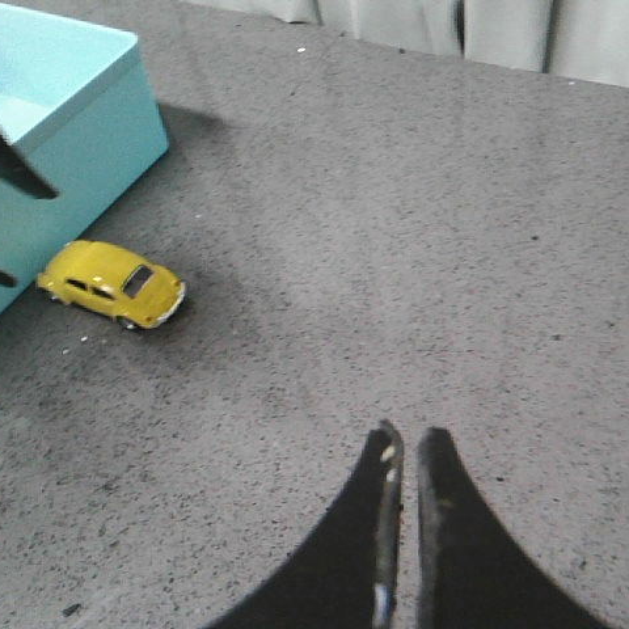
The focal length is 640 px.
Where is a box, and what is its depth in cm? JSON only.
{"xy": [108, 136], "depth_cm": 50.2}
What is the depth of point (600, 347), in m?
0.425
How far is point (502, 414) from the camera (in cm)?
39.9
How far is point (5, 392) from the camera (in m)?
0.430
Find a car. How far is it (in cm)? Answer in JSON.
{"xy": [105, 278], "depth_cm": 43.7}
